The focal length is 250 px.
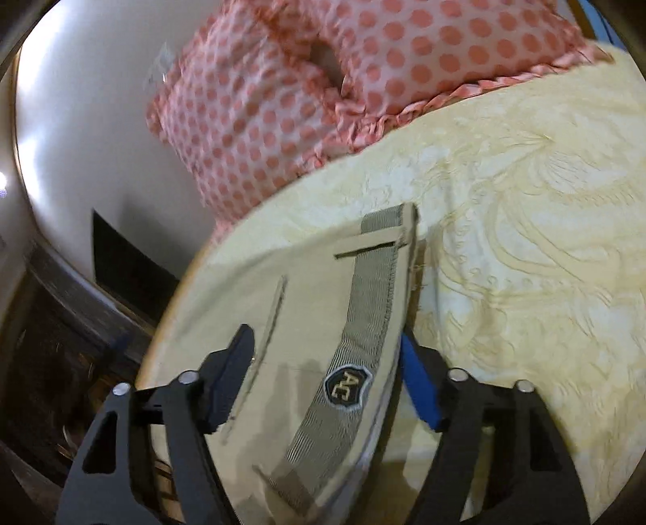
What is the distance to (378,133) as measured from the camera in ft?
1.039

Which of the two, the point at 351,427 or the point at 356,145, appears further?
the point at 356,145

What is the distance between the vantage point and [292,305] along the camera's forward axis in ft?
0.671

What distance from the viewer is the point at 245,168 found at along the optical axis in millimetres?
463

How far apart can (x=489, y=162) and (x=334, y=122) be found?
0.294 meters

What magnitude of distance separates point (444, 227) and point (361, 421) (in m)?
0.123

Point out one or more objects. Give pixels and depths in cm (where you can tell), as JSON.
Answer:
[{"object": "dark badge", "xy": [347, 387], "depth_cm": 10.9}, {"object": "pale yellow patterned bedspread", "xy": [525, 250], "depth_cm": 9.9}, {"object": "dark floor", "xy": [61, 342]}]

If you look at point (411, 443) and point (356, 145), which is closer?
point (411, 443)

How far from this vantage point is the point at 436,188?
6.81 inches

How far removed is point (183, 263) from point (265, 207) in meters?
0.862

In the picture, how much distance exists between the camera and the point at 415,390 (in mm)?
80

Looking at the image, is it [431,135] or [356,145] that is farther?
[356,145]

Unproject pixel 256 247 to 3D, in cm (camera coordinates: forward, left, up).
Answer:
(36.0, 9.8, 2.4)

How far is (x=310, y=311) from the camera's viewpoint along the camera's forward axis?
18.1cm

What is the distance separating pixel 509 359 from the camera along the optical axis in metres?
0.077

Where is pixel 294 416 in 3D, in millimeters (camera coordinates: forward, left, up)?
(126, 16, -89)

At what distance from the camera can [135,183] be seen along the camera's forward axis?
2.453 ft

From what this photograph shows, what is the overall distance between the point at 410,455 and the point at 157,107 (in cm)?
83.7
